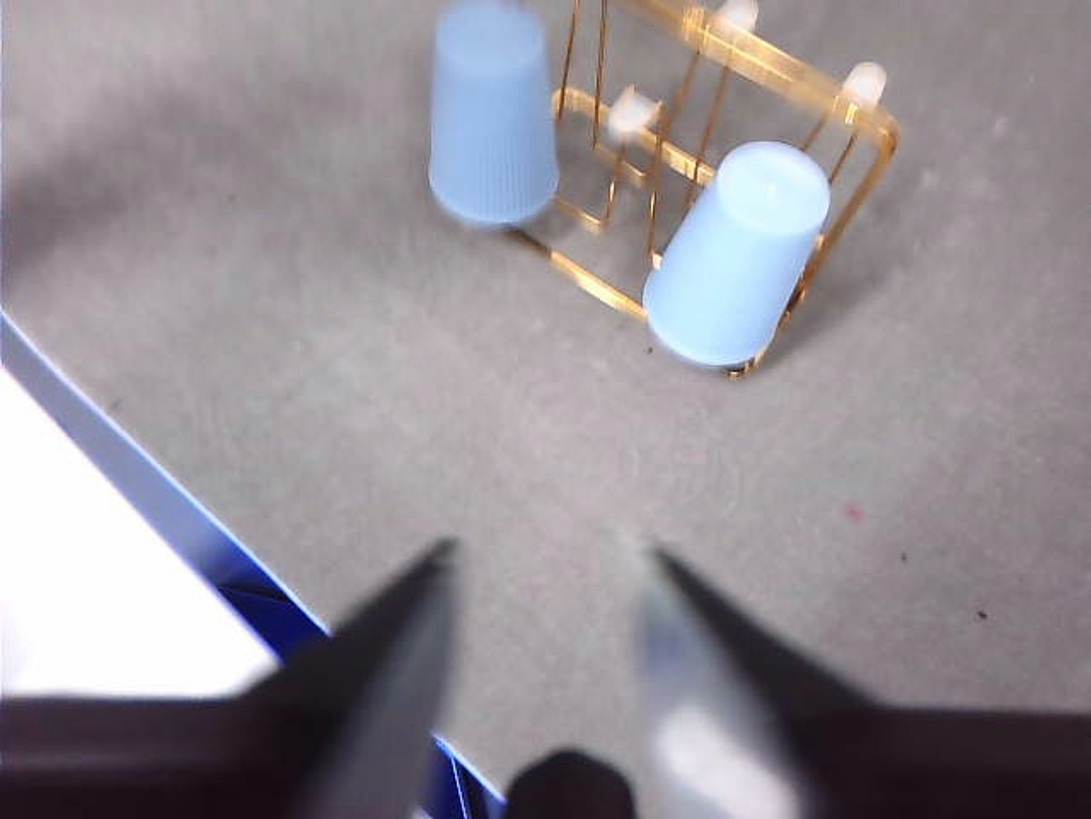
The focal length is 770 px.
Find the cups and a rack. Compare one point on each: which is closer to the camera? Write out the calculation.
Cups: at (491, 116), depth ≈ 39.9 cm
Rack: at (588, 278), depth ≈ 51.4 cm
Comparison: 39.9 < 51.4
Answer: cups
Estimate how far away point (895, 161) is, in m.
0.566
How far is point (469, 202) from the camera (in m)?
0.449
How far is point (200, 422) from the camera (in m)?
0.461
